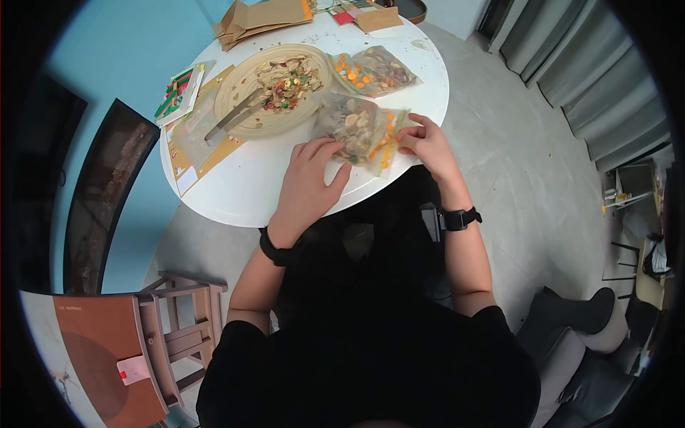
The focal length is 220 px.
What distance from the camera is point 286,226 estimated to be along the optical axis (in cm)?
30.3

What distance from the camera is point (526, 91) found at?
1036 millimetres

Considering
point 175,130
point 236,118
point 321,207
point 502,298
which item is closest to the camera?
point 321,207

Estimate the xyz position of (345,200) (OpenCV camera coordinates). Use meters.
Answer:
(-0.003, -0.030, 0.412)

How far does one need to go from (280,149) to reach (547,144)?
5.581 feet

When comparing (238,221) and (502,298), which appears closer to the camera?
(238,221)

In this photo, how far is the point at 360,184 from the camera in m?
0.409

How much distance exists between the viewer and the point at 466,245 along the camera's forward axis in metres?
0.332

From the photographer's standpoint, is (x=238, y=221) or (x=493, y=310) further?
(x=493, y=310)

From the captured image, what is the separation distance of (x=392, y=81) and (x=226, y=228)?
3.243 feet

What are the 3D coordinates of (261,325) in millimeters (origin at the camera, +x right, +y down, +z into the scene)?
(-147, 188, 323)

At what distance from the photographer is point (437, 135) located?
1.073 ft

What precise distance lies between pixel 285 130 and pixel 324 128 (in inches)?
3.74

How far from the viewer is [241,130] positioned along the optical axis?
1.337 feet

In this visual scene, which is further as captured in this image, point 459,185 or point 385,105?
point 385,105

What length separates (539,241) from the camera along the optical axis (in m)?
0.938

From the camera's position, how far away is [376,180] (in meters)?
0.405

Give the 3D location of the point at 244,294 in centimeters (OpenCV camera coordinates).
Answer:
(-17.7, 13.4, 33.3)

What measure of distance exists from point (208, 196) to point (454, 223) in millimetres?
507

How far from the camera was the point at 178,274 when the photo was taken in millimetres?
1030

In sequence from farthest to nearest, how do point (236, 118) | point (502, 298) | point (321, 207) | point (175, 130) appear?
point (502, 298) > point (175, 130) > point (236, 118) > point (321, 207)

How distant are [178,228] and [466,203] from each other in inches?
56.49

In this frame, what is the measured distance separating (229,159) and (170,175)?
21.8 cm
